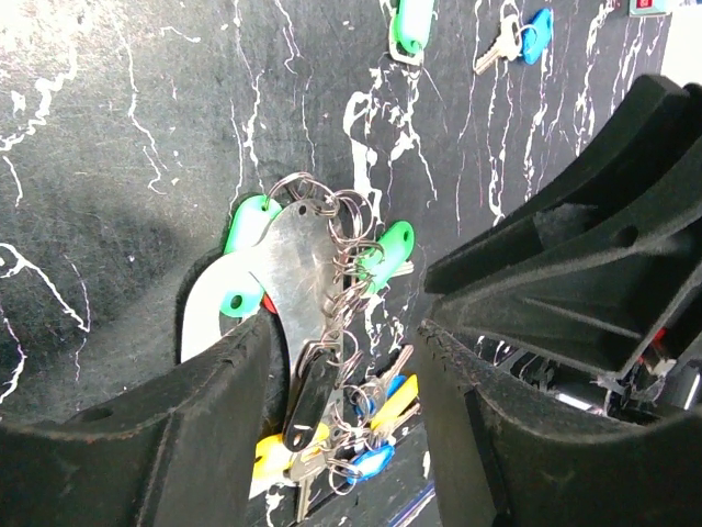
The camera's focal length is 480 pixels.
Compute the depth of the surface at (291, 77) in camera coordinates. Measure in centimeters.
18.5 centimeters
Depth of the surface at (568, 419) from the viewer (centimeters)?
6.7 centimeters
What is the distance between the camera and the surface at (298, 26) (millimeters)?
182 millimeters
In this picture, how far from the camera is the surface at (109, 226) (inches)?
5.8 inches
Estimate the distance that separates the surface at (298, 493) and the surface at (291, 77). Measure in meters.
0.203 meters
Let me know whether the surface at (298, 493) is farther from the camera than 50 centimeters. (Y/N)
N
